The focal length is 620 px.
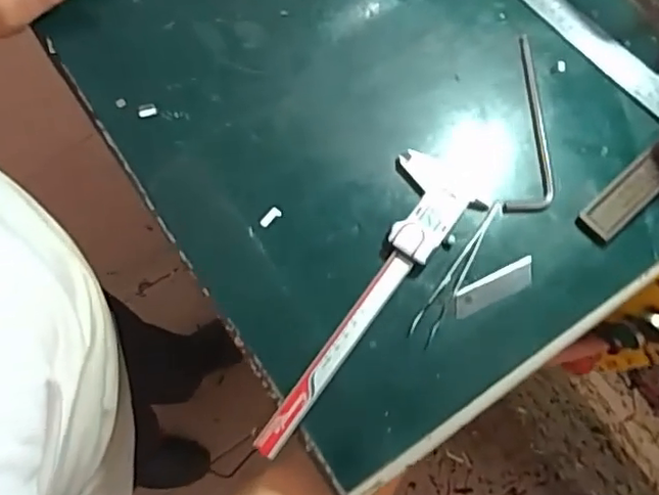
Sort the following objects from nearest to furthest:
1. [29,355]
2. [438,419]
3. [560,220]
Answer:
[29,355] → [438,419] → [560,220]

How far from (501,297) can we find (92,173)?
115.8cm

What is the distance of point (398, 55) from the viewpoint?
0.483 metres

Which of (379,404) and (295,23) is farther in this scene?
(295,23)

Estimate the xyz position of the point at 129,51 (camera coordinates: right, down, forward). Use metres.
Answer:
(-0.154, -0.150, 0.476)

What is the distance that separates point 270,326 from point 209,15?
25.1cm

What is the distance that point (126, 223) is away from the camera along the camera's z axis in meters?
1.367

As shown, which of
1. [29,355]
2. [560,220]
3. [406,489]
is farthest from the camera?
[406,489]

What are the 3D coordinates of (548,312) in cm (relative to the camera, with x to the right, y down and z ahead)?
(15.1, 4.5, 43.0)

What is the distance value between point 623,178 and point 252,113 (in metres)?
0.276

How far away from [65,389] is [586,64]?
436 mm

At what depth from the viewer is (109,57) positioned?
1.552 feet

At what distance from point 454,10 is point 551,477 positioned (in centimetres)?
107.3

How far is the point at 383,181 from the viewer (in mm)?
451

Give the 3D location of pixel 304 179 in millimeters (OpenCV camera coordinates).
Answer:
(-18, -49, 450)

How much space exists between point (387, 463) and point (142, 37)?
36.2 centimetres

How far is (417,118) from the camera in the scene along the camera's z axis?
46.6 cm

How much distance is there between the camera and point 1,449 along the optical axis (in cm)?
27.1

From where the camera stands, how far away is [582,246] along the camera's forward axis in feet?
1.451

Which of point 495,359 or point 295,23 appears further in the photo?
point 295,23

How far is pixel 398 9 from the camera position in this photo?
0.496 meters

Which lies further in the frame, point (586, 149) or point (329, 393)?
point (586, 149)

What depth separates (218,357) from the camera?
124.4 cm
